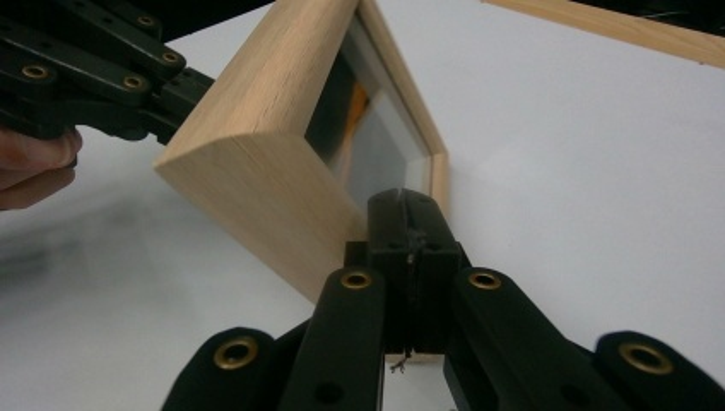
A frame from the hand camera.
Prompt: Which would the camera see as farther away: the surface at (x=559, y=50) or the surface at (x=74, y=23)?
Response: The surface at (x=559, y=50).

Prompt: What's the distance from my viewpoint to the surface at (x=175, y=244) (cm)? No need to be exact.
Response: 21 centimeters.

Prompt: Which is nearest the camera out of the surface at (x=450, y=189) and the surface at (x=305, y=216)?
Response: The surface at (x=305, y=216).

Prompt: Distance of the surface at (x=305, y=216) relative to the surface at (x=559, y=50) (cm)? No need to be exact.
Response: 31 centimeters.

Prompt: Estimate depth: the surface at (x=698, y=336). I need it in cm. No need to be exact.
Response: 15 centimeters.

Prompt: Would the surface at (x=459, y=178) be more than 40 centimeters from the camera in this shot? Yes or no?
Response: No.

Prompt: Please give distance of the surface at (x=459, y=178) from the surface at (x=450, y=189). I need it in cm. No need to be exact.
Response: 1 centimeter.

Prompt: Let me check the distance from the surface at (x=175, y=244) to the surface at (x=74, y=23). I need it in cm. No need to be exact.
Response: 12 centimeters.

